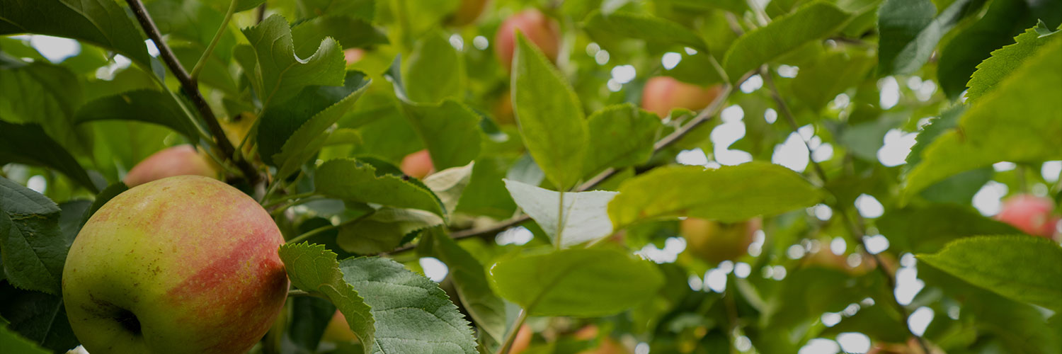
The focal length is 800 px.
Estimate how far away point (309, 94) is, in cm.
43.4
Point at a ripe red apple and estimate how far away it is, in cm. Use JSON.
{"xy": [171, 166], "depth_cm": 54.0}
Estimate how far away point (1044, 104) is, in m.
0.269
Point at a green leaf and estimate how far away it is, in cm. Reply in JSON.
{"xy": [711, 194], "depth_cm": 34.7}
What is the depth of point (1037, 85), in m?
0.266
